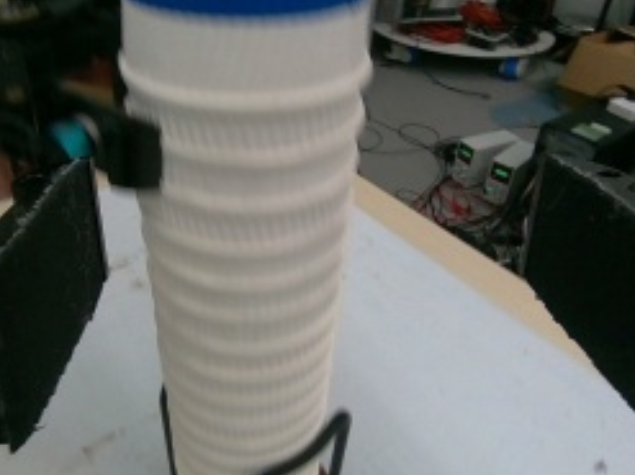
Estimate how far the point at x=597, y=340 lies from the point at x=479, y=42 in the physical scene. (in cm)
=> 318.0 cm.
Which is at less depth: the point at x=466, y=394 or the point at x=597, y=340?
=> The point at x=597, y=340.
distance from camera to the point at x=29, y=466 in cm?
=> 36.8 cm.
Give me the range from the camera to the point at x=410, y=93. (in cm)
=> 277.4 cm.
How far off is the point at x=466, y=394 from the point at x=29, y=466 in cm?
=> 32.4 cm.
How far back from the lens is the point at x=240, y=317 in cm?
=> 19.5 cm.
Under 97 cm from the camera, the point at x=569, y=358?
=> Yes.
